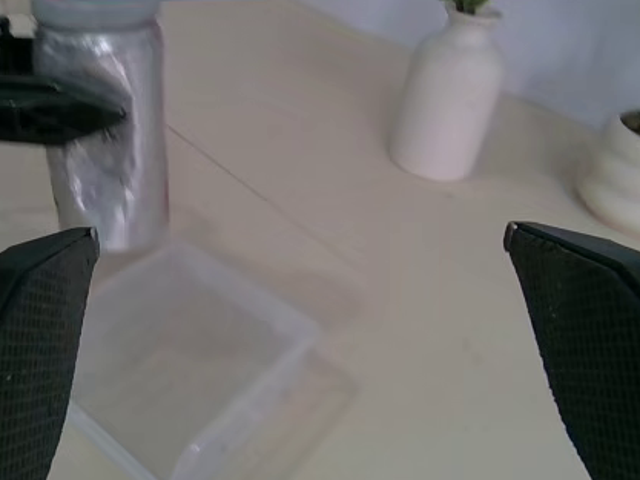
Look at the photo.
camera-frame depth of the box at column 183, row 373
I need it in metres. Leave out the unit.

0.307

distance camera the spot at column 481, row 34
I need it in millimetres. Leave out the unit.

469

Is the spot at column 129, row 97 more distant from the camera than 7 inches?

yes

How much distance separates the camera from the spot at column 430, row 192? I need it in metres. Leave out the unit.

0.504

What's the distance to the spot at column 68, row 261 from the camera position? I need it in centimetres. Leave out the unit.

8.6

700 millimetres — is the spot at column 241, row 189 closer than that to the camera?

yes

